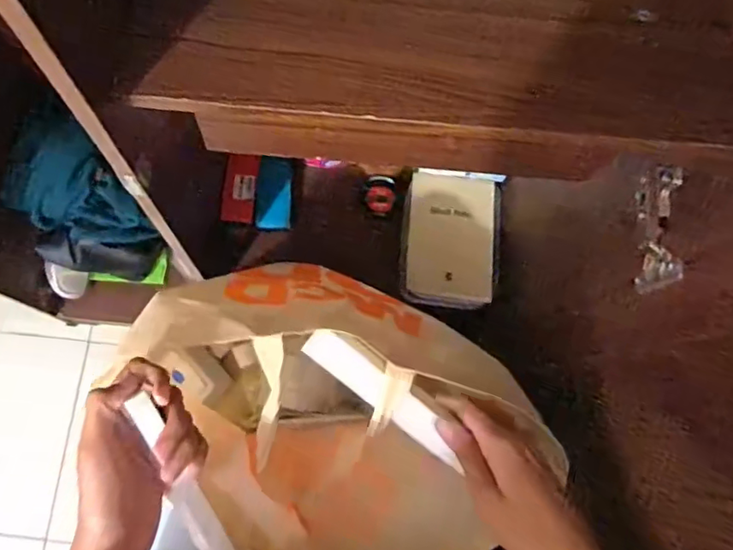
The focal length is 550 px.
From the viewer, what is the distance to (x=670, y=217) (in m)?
0.401

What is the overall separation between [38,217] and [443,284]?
25.90 inches

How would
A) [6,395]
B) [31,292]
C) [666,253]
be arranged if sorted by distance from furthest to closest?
[6,395] > [31,292] > [666,253]

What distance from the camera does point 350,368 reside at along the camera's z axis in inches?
17.38

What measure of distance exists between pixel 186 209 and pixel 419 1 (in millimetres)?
464

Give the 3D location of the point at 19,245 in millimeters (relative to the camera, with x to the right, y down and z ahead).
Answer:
(-634, -52, 943)

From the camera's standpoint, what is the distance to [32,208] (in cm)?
83.9

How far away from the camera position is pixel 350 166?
787mm

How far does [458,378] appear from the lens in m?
0.483

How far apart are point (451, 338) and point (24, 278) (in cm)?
84.0

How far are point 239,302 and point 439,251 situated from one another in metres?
0.319

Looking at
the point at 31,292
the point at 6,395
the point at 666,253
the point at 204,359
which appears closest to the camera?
the point at 666,253

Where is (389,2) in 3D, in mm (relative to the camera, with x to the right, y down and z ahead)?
(15, -186, 373)

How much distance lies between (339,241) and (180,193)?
0.231 m

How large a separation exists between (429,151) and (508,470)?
234 millimetres

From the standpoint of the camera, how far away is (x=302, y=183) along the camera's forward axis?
0.778m

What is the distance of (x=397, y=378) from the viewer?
44.0 cm

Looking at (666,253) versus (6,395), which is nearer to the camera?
(666,253)

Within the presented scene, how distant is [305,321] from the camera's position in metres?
0.470

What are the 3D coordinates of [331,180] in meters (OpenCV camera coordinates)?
(-0.051, -0.136, 0.781)

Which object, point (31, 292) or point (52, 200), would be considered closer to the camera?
point (52, 200)

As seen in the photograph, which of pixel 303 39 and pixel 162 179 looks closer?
pixel 303 39

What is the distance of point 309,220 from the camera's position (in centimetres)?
78.4
